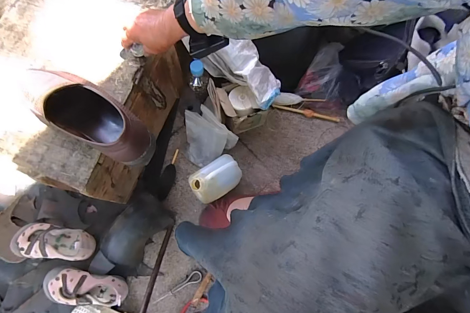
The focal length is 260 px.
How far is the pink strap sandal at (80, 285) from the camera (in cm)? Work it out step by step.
Edge pixels: (42, 285), (128, 288)
Physical span across the line of sight: about 20.5 cm
Span in pixels = sqrt((128 - 42)^2 + (288 - 285)^2) = 86 px
Depth = focal length * physical span / span in pixels = 260 * 20.5 / 86 = 62.0 cm
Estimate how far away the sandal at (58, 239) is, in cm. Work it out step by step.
Edge pixels: (11, 239), (96, 244)
Physical span across the line of sight: about 20.8 cm
Span in pixels = sqrt((96 - 11)^2 + (244 - 239)^2) = 85 px
Depth = focal length * physical span / span in pixels = 260 * 20.8 / 85 = 63.6 cm
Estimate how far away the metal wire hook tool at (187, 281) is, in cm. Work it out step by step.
Edge pixels: (155, 303), (197, 270)
Physical span across the line of sight: about 13.9 cm
Span in pixels = sqrt((197 - 155)^2 + (303 - 270)^2) = 53 px
Depth = focal length * physical span / span in pixels = 260 * 13.9 / 53 = 68.2 cm
